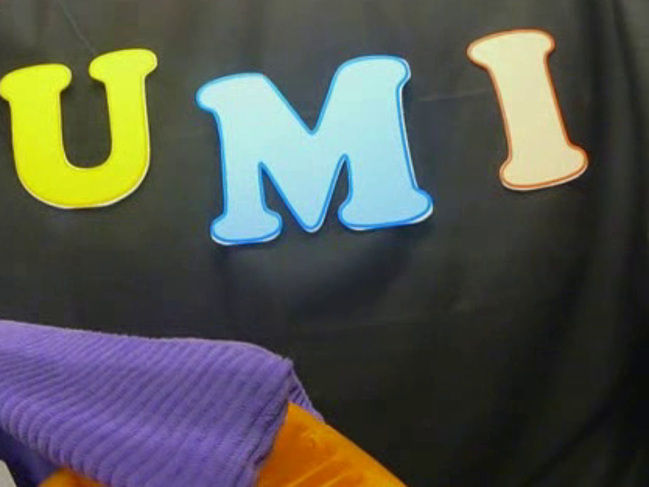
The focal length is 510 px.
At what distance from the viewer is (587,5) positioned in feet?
2.518

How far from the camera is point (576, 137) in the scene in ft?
2.620

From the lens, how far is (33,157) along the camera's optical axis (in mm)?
788

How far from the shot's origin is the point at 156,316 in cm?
79.5

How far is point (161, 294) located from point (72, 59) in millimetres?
522

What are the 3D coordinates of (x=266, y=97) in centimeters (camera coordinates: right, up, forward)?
(-9.1, 27.3, 78.4)

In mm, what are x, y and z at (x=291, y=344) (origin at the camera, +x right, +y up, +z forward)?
(-47, -186, 792)

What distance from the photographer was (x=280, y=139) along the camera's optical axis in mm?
786

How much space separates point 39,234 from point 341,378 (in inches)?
23.48

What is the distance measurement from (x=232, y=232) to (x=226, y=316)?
0.514ft

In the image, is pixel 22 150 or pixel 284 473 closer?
pixel 284 473

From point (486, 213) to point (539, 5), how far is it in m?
0.451

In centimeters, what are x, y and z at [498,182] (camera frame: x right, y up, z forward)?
(29.3, 10.1, 79.3)

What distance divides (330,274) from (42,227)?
514mm

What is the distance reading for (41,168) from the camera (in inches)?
31.10

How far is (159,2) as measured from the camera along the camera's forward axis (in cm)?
77.7

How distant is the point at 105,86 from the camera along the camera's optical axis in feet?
2.601

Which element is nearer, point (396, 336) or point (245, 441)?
point (245, 441)

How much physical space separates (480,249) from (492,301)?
10.1cm

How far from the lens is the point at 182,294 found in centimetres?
79.5

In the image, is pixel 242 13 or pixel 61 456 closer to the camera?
pixel 61 456
